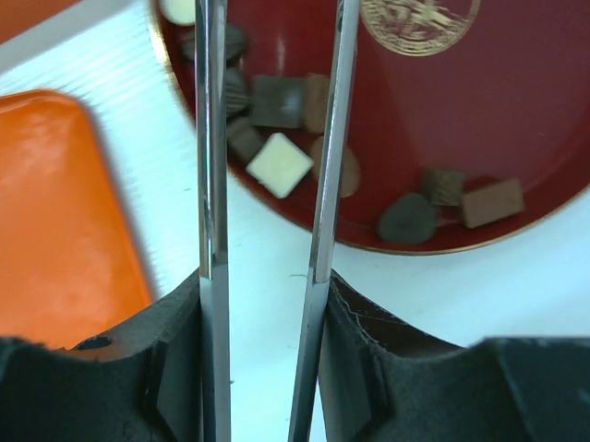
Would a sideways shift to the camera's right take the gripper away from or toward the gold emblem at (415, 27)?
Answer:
toward
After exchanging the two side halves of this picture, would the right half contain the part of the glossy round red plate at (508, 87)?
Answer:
no
